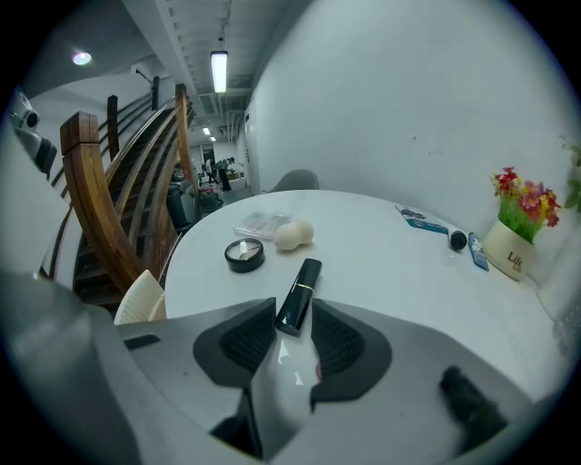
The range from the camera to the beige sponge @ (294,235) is 178 mm.
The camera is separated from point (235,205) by 369 mm.
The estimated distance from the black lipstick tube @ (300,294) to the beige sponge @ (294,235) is 82 mm.
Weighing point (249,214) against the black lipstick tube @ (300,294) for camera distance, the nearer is the black lipstick tube @ (300,294).
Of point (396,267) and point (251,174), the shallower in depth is point (396,267).
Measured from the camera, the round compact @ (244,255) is 158 mm away.
